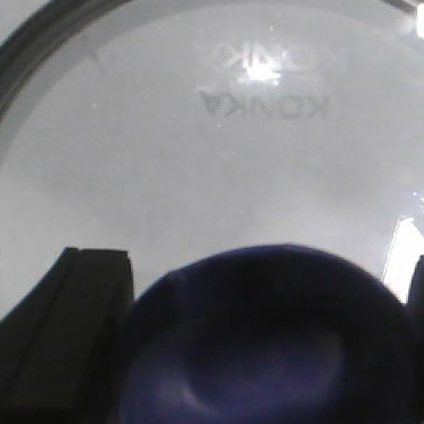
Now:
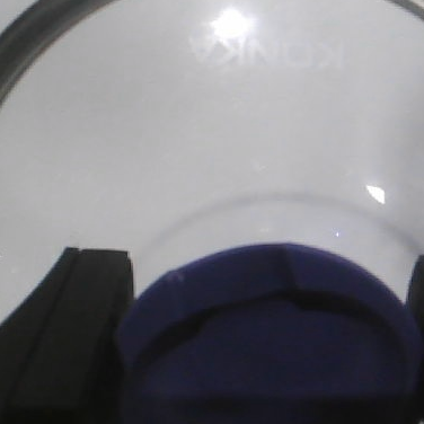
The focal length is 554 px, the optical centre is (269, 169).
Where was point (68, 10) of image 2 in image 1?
moved
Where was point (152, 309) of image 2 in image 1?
on the gripper
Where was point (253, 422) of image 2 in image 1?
moved
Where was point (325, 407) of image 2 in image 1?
moved
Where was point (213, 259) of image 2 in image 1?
on the gripper
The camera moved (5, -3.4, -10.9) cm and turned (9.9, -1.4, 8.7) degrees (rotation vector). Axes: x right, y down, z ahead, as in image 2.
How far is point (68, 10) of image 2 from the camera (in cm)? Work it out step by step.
Match in image 1: it moved, so can't triangulate
Depth ~ 16.8 cm
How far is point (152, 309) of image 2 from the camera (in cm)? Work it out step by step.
Match in image 1: it moves with the camera, so can't triangulate
Depth ~ 9.3 cm
